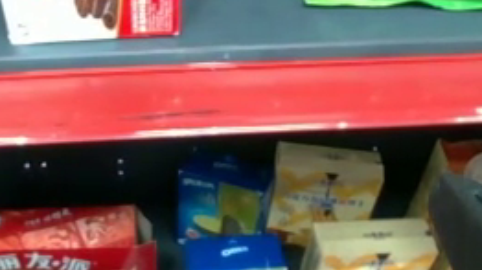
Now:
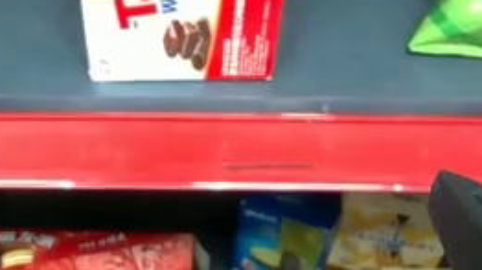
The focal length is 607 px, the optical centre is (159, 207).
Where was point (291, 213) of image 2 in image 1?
[227, 179]
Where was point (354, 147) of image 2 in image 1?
[256, 92]
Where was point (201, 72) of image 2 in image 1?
[113, 31]
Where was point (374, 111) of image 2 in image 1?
[272, 57]
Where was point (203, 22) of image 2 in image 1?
out of view
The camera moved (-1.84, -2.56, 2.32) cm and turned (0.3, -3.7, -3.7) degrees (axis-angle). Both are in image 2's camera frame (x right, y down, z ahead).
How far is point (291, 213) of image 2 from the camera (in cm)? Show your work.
Same point in image 1: (227, 179)
Lens distortion: small
With the camera's turn undone = (227, 179) rotated by (-0.3, 3.7, 3.7) degrees = (269, 188)
Shift in y = 188 - 213 = -25 px
Pixels from centre = 188 - 207 = -19 px
Depth = (focal length * move down - pixels from centre * move ahead) / shift = (607 * (-2.56) - (-19) * 2.32) / (-25) = (-1553.92 - (-44.08)) / (-25) = -1509.84 / (-25) = 60.4 cm
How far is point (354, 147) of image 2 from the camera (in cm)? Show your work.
Same point in image 1: (256, 92)
Lens distortion: small
With the camera's turn undone = (256, 92) rotated by (-0.3, 3.7, 3.7) degrees = (304, 102)
Shift in x = 304 - 354 = -50 px
Pixels from centre = 304 - 159 = 145 px
Depth = (focal length * move right - pixels from centre * move ahead) / shift = (607 * (-1.84) - 145 * 2.32) / (-50) = (-1116.88 - 336.4) / (-50) = -1453.28 / (-50) = 29.1 cm
